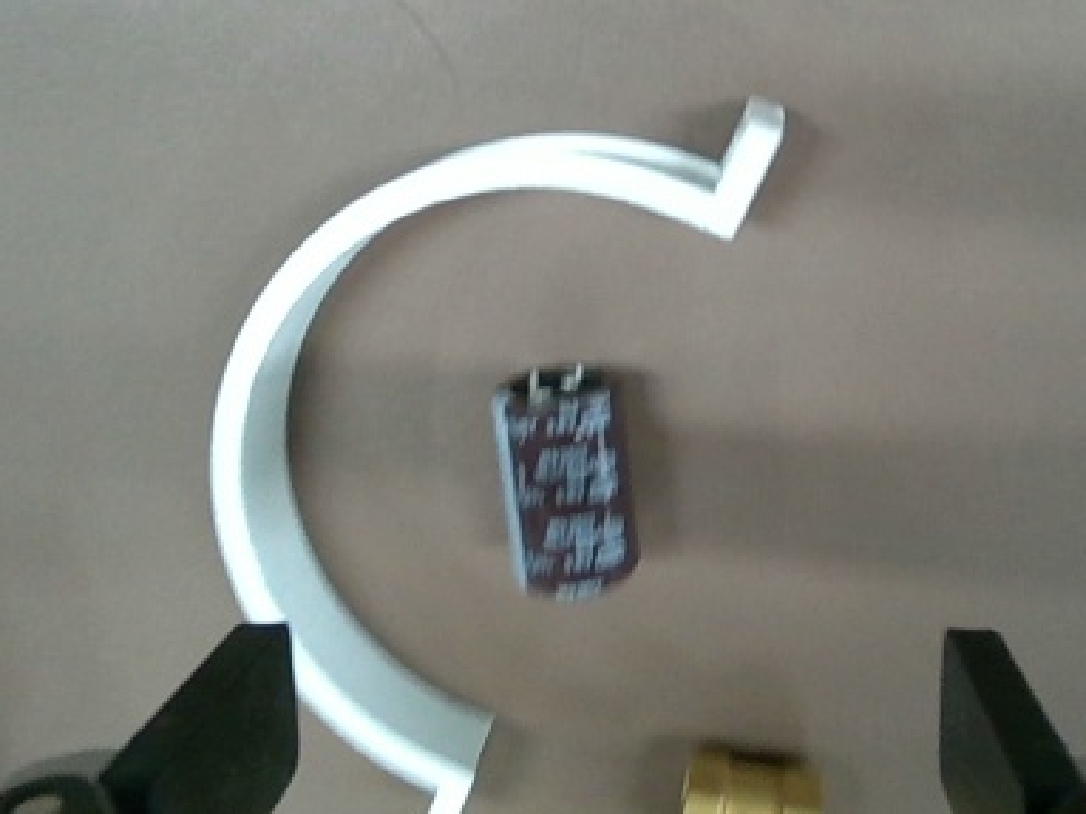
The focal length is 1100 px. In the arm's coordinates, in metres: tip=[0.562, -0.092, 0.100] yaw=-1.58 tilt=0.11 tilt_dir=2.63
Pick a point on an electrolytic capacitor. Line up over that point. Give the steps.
Electrolytic capacitor: at (565, 483)
Spot straight below the gripper: (668, 446)
Error right in the picture ≈ -0.021 m
Error up in the picture ≈ 0.001 m
Picture right, in the arm's axes = (cos(yaw), sin(yaw)) = (cos(-1.58), sin(-1.58)) = (-0.009, -1.000)
Picture up, in the arm's axes = (-sin(yaw), cos(yaw)) = (1.000, -0.009)
Move = error right · picture right + error up · picture up = -0.021 · (-0.009, -1.000) + 0.001 · (1.000, -0.009) = (0.001, 0.021) m
New position = tip + move = (0.562, -0.092) + (0.001, 0.021) = (0.563, -0.071) m
Distance to move = √(0.001² + 0.021²) = 0.021 m
Lined up before the move (within 0.02 m)? 0.021 ≥ 0.02, so no
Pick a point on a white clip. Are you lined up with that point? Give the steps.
White clip: at (259, 475)
Spot straight below the gripper: (668, 446)
Error right in the picture ≈ -0.097 m
Error up in the picture ≈ -0.003 m
Picture right, in the arm's axes = (cos(yaw), sin(yaw)) = (cos(-1.58), sin(-1.58)) = (-0.009, -1.000)
Picture up, in the arm's axes = (-sin(yaw), cos(yaw)) = (1.000, -0.009)
Move = error right · picture right + error up · picture up = -0.097 · (-0.009, -1.000) + (-0.003) · (1.000, -0.009) = (-0.002, 0.097) m
New position = tip + move = (0.562, -0.092) + (-0.002, 0.097) = (0.560, 0.005) m
Distance to move = √((-0.002)² + 0.097²) = 0.097 m
Lined up (within 0.02 m)? 0.097 ≥ 0.02, so no
